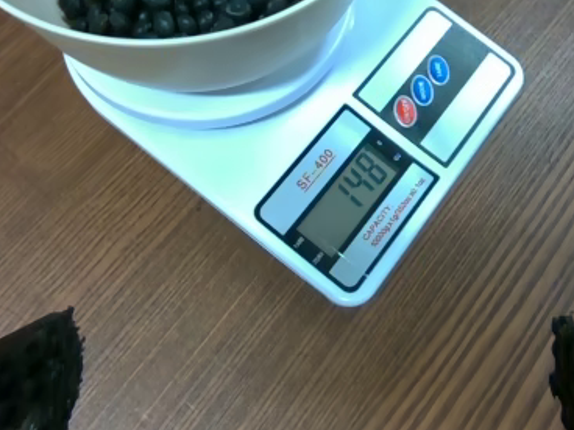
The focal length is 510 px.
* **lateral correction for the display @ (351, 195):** Right
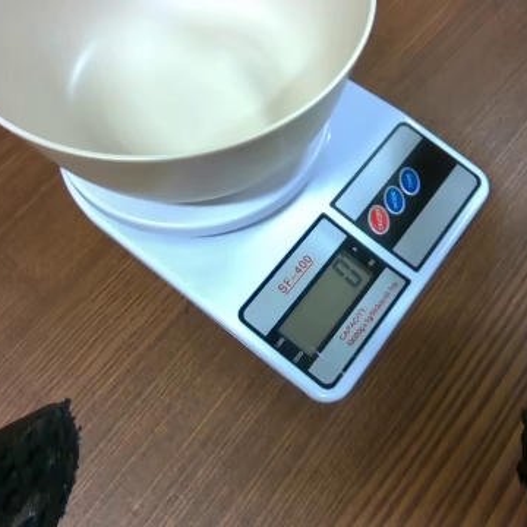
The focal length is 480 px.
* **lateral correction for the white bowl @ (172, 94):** Left
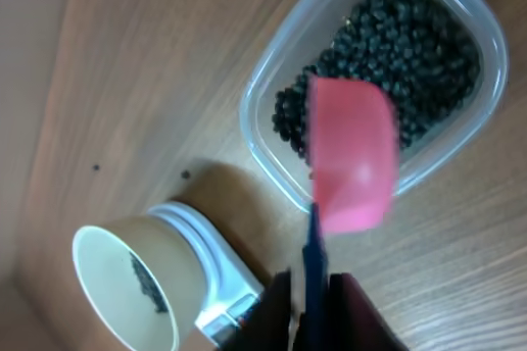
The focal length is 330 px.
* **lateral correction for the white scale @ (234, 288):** Left
